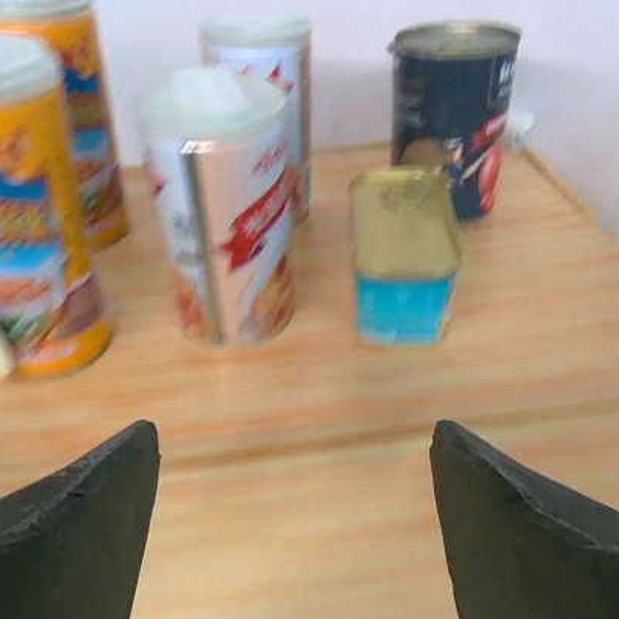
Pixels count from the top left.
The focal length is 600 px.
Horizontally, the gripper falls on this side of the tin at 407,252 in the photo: left
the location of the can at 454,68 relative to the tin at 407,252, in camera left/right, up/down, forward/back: 3.5 cm right, 11.4 cm up and 4.3 cm forward
